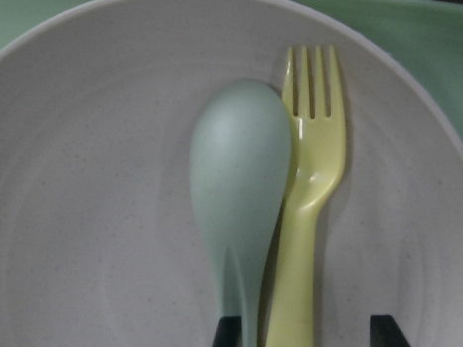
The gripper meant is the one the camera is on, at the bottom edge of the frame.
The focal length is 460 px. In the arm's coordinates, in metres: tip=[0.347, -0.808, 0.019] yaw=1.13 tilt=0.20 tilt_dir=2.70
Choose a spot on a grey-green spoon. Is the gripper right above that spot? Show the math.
Grey-green spoon: at (241, 168)
Going straight down, the gripper lands at: (304, 337)
Error right in the image ≈ -0.021 m
Error up in the image ≈ 0.062 m
Image right, in the arm's axes = (cos(yaw), sin(yaw)) = (cos(1.13), sin(1.13)) = (0.427, 0.904)
Image up, in the arm's axes = (-sin(yaw), cos(yaw)) = (-0.904, 0.427)
Move = error right × image right + error up × image up = -0.021 × (0.427, 0.904) + 0.062 × (-0.904, 0.427) = (-0.065, 0.007) m
Target = tip + move = (0.347, -0.808) + (-0.065, 0.007) = (0.282, -0.801) m
Distance to move = √((-0.065)² + 0.007²) = 0.065 m
Lined up (within 0.02 m)? 0.065 ≥ 0.02, so no
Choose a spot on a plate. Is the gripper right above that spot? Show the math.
Plate: at (83, 235)
Going straight down, the gripper lands at: (304, 337)
Error right in the image ≈ -0.084 m
Error up in the image ≈ 0.039 m
Image right, in the arm's axes = (cos(yaw), sin(yaw)) = (cos(1.13), sin(1.13)) = (0.427, 0.904)
Image up, in the arm's axes = (-sin(yaw), cos(yaw)) = (-0.904, 0.427)
Move = error right × image right + error up × image up = -0.084 × (0.427, 0.904) + 0.039 × (-0.904, 0.427) = (-0.071, -0.059) m
Target = tip + move = (0.347, -0.808) + (-0.071, -0.059) = (0.276, -0.867) m
Distance to move = √((-0.071)² + (-0.059)²) = 0.092 m
Lined up (within 0.02 m)? 0.092 ≥ 0.02, so no
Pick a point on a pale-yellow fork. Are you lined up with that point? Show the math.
Pale-yellow fork: at (299, 235)
Going straight down, the gripper lands at: (304, 337)
Error right in the image ≈ -0.001 m
Error up in the image ≈ 0.037 m
Image right, in the arm's axes = (cos(yaw), sin(yaw)) = (cos(1.13), sin(1.13)) = (0.427, 0.904)
Image up, in the arm's axes = (-sin(yaw), cos(yaw)) = (-0.904, 0.427)
Move = error right × image right + error up × image up = -0.001 × (0.427, 0.904) + 0.037 × (-0.904, 0.427) = (-0.034, 0.015) m
Target = tip + move = (0.347, -0.808) + (-0.034, 0.015) = (0.313, -0.793) m
Distance to move = √((-0.034)² + 0.015²) = 0.037 m
Lined up (within 0.02 m)? 0.037 ≥ 0.02, so no
